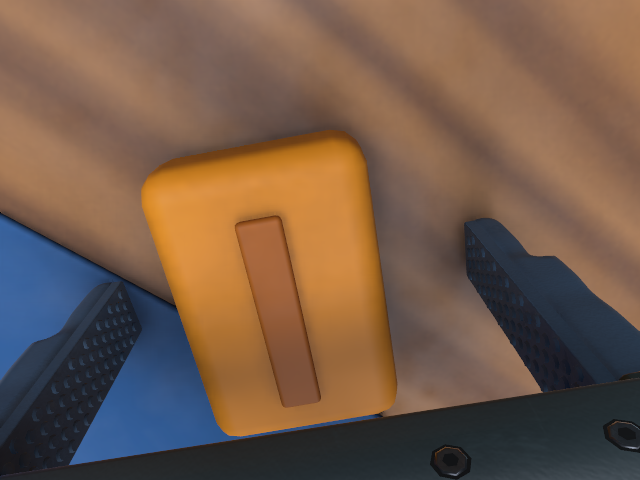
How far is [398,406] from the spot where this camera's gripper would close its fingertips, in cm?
7.0

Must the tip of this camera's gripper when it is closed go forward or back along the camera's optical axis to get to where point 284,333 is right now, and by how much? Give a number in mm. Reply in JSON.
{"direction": "back", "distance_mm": 25}

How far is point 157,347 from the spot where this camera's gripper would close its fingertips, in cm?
5.6

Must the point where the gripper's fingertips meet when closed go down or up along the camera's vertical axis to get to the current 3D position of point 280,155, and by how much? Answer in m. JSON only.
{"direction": "up", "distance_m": 0.033}

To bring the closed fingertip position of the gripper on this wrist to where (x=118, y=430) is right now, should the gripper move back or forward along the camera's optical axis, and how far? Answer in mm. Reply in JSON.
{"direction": "forward", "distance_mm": 26}

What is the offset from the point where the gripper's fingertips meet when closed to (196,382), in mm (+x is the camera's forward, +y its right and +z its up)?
(17, -37, -40)

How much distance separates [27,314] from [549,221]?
0.573 feet

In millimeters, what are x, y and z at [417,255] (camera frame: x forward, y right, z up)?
(153, 32, -5)

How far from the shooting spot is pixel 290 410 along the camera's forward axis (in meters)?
0.141

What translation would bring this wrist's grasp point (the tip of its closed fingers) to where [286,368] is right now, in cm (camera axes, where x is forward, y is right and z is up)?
(-2.1, -0.2, -2.4)

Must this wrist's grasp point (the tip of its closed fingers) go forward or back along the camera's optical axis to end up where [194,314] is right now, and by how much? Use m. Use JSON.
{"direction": "back", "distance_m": 0.025}

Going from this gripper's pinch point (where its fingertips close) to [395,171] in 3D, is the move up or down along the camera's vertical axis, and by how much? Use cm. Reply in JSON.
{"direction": "up", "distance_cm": 3.3}

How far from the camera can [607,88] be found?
132mm

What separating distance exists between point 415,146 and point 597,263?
0.250 ft

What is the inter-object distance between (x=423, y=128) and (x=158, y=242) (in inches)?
3.19

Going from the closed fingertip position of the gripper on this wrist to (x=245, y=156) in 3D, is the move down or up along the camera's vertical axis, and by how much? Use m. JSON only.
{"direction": "up", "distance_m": 0.033}

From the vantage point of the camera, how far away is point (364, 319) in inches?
5.11

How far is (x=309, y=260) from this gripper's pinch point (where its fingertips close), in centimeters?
3.1

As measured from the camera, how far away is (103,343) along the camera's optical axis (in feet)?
0.435

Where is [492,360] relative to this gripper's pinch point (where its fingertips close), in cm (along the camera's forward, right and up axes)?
(1.9, 7.2, -3.2)
